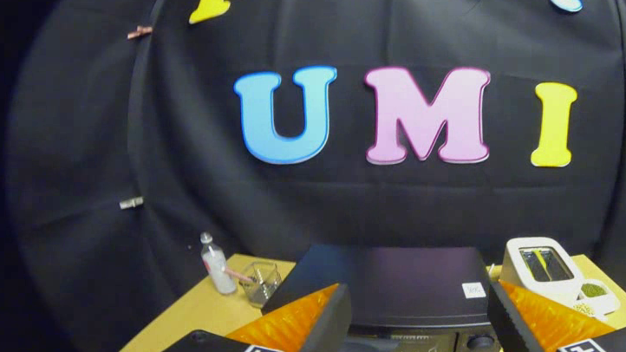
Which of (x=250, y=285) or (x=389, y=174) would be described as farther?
(x=389, y=174)

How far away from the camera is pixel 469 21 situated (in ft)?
2.10

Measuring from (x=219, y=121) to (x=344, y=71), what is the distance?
0.45m

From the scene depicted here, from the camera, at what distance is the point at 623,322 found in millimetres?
217

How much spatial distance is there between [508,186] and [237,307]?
2.836 ft

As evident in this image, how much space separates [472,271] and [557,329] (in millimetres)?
354

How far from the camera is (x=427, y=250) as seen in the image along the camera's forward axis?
1.500ft

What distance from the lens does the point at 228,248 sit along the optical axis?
968 millimetres

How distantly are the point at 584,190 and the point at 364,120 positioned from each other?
0.80m

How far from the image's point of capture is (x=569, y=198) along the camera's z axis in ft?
2.12

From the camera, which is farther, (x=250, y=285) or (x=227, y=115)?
(x=227, y=115)

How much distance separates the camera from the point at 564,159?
0.63 m

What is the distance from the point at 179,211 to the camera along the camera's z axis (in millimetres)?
931

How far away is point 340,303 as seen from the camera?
130 millimetres

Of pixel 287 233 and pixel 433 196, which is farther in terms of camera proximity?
pixel 287 233

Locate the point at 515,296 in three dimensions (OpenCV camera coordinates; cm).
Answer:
(8.9, 6.9, 9.7)

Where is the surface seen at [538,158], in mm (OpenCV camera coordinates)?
(673, -64, 660)

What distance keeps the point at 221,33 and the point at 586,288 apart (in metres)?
1.39

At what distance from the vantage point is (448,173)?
74.8 centimetres

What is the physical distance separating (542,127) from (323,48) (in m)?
0.73

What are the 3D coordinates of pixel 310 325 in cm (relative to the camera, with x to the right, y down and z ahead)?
(-0.7, 7.3, 10.8)
